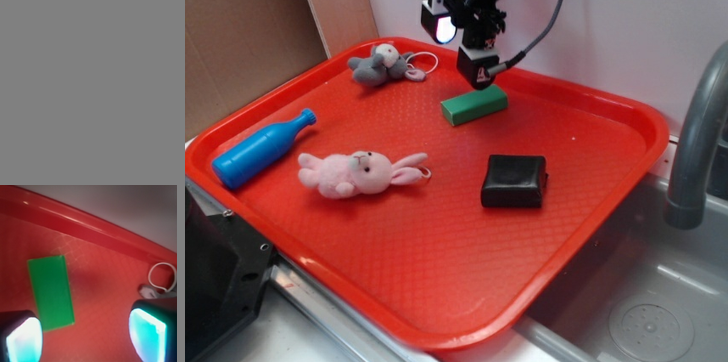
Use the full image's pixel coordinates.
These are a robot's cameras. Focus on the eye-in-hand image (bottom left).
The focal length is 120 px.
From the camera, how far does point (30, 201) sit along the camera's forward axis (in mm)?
87

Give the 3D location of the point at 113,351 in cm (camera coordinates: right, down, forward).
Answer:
(3.1, 9.8, 14.7)

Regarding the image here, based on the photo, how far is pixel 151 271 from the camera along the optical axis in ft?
0.47

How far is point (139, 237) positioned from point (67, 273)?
80mm

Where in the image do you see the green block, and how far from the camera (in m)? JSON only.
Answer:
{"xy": [51, 292], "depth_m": 0.105}

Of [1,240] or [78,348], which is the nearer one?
[1,240]

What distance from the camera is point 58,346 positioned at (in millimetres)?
124

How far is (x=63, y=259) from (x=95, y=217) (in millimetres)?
46

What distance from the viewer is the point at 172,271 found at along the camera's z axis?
0.473 feet

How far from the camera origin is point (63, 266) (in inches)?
4.18

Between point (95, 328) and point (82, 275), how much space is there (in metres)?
0.06

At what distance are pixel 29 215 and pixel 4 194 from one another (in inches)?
0.90

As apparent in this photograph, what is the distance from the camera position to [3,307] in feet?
0.34

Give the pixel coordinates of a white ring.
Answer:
(163, 277)

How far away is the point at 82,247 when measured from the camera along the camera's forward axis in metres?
0.12

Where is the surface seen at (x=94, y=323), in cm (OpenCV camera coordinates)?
(0.6, 5.5, 13.2)

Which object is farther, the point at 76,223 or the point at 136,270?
the point at 136,270

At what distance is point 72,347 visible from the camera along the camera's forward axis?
0.423 feet
